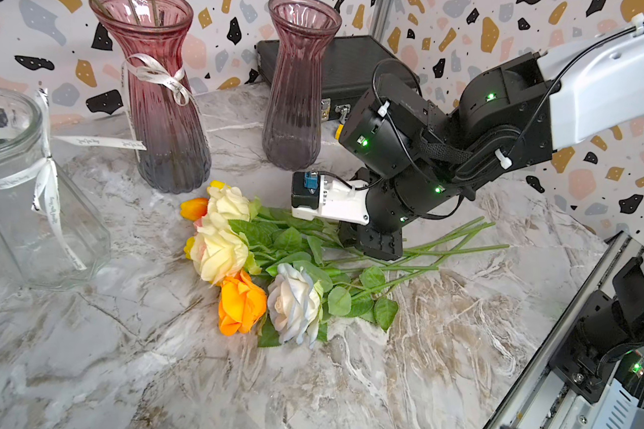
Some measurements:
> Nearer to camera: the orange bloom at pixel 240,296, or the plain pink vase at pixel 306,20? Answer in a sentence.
In this photo, of the orange bloom at pixel 240,296 and the plain pink vase at pixel 306,20, the one closer to the camera is the orange bloom.
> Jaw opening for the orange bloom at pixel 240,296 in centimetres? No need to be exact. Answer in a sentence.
A gripper closing on the orange bloom at pixel 240,296 needs an opening of about 5 centimetres.
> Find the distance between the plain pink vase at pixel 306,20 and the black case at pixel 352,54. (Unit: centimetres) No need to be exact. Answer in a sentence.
Measured point to point, the plain pink vase at pixel 306,20 and the black case at pixel 352,54 are 30 centimetres apart.
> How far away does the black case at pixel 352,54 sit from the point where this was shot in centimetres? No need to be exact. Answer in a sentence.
The distance between the camera and the black case at pixel 352,54 comes out to 72 centimetres.
